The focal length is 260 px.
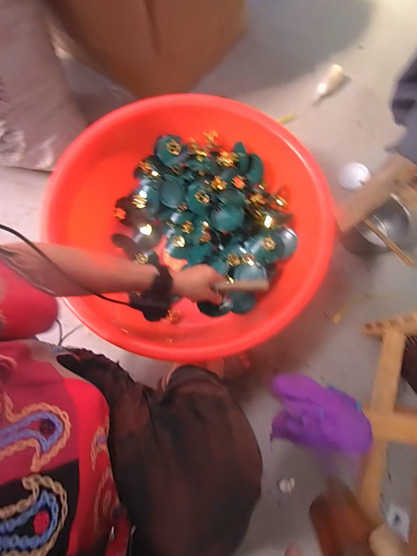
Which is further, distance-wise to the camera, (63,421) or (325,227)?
(325,227)

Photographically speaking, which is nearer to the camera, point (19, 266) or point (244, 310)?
point (19, 266)

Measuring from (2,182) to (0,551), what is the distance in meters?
0.838

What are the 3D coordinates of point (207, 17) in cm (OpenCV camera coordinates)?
(-0.2, -71.7, 70.6)

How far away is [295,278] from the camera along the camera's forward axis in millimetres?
535

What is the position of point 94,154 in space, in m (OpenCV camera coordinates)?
(-0.262, -0.285, 0.589)

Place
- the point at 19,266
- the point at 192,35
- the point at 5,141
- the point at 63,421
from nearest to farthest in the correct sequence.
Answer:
the point at 63,421
the point at 19,266
the point at 5,141
the point at 192,35

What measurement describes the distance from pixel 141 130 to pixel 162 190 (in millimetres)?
145

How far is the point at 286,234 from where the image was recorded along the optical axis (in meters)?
0.606

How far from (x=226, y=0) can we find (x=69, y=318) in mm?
939

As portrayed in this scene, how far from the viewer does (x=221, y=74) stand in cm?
81.0

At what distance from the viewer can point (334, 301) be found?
2.201 feet

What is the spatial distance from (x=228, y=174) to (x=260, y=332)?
0.421 meters

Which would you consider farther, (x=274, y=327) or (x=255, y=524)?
(x=255, y=524)

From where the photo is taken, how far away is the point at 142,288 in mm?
416

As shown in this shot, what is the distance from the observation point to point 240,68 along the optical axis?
807mm

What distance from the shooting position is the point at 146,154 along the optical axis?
656 millimetres

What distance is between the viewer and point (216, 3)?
68.2 cm

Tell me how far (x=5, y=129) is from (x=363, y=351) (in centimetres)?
100.9

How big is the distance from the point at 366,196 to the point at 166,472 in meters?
0.479

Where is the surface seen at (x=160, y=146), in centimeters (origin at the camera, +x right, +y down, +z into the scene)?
(-12.3, -33.7, 65.4)

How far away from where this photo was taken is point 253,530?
1.791 ft

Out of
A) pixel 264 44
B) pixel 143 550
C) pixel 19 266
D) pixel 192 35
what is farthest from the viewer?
pixel 264 44
